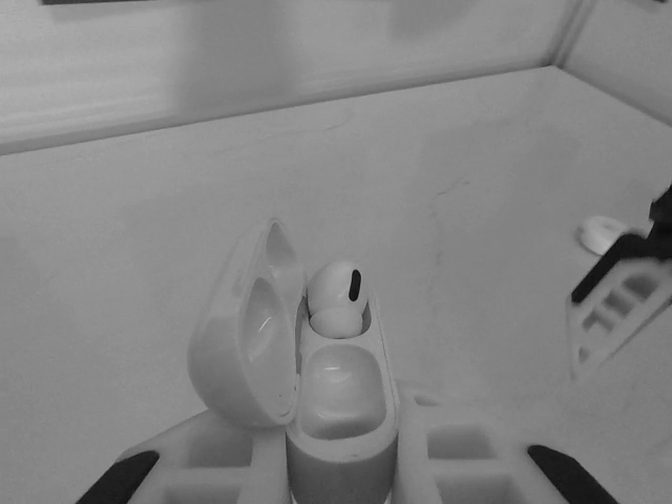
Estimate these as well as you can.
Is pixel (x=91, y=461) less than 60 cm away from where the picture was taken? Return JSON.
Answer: {"value": true}
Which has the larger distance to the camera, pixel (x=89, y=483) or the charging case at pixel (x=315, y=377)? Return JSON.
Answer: {"value": "pixel (x=89, y=483)"}
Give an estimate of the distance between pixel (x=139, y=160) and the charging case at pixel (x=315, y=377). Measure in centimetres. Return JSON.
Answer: {"value_cm": 43}
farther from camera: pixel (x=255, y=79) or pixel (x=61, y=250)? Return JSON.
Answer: {"value": "pixel (x=255, y=79)"}
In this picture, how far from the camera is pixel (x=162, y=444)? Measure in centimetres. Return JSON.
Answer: {"value_cm": 7}
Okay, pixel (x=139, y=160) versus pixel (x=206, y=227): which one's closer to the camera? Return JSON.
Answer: {"value": "pixel (x=206, y=227)"}
